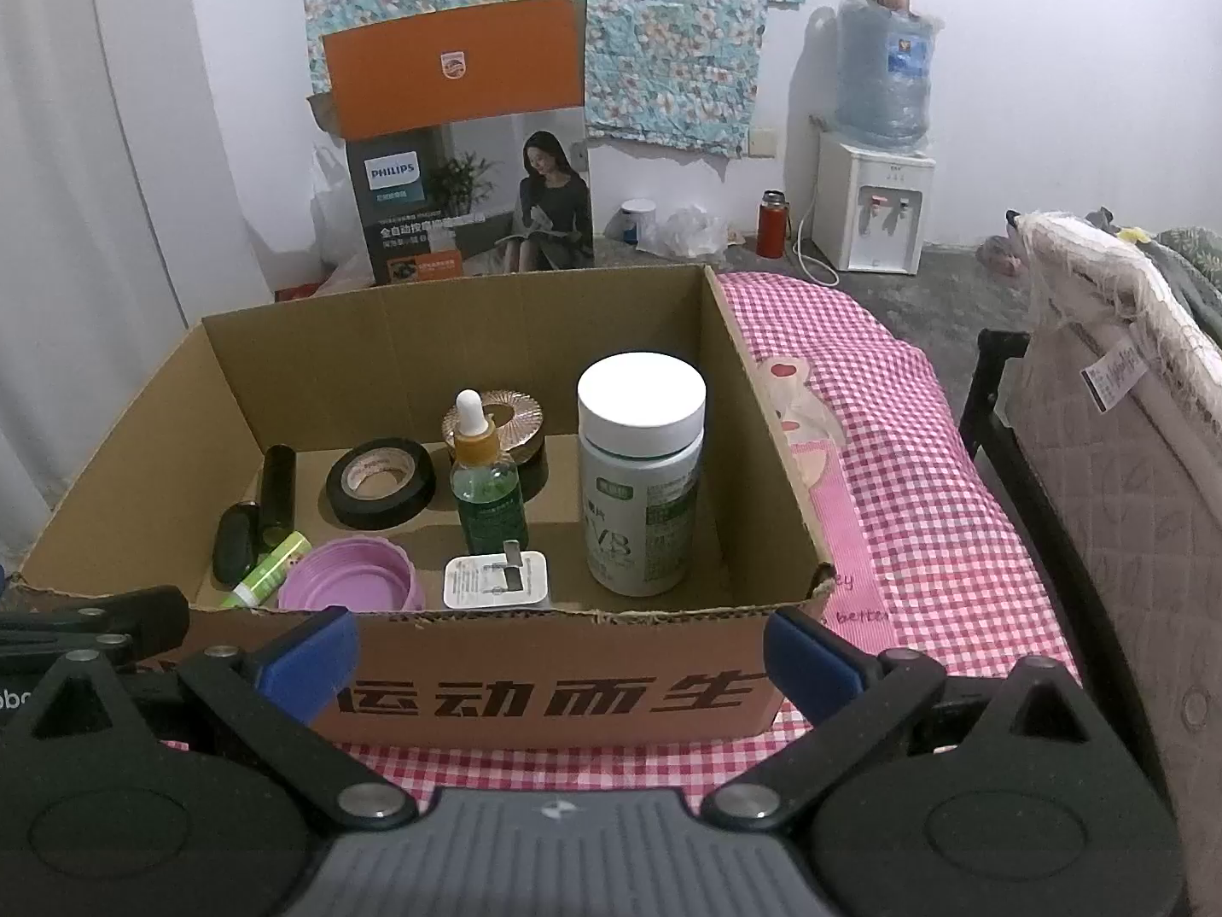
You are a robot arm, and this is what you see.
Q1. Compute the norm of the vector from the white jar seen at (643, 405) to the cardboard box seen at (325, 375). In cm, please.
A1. 22.8

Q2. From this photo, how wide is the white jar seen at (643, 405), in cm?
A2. 4.6

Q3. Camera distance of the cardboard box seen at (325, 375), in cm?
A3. 37.1

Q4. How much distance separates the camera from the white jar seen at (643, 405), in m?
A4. 0.229

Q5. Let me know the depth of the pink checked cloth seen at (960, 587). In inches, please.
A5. 11.0

